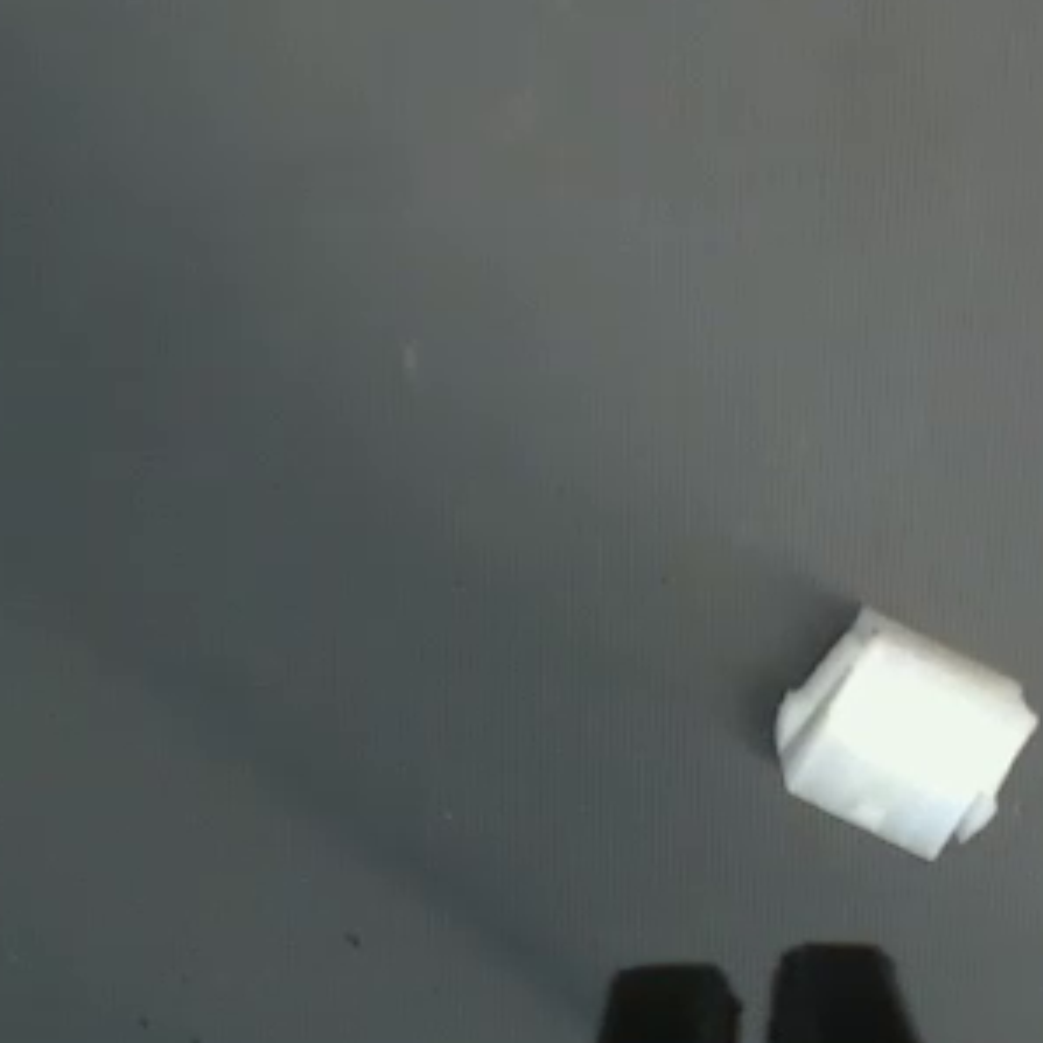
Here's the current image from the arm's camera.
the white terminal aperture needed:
1.1 inches
